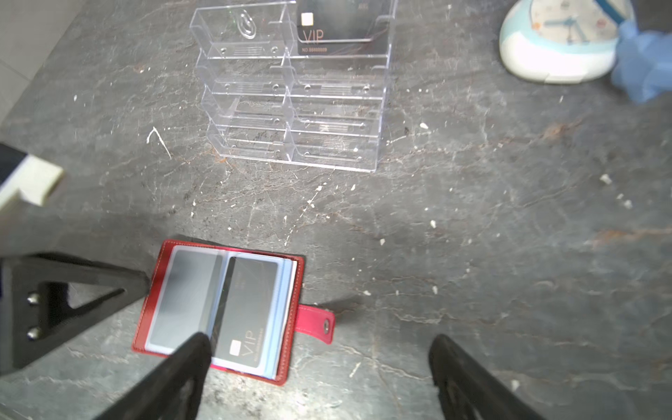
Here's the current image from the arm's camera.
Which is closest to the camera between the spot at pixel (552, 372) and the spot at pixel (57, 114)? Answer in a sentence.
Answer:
I'd say the spot at pixel (552, 372).
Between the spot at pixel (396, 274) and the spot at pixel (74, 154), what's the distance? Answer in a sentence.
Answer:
My estimate is 48.6 cm.
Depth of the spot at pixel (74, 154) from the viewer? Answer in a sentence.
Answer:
The camera is 35.7 cm from the spot at pixel (74, 154).
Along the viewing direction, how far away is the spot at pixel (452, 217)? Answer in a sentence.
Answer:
I'd say 22.5 cm.
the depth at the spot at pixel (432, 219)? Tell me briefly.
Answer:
22.8 cm from the camera.
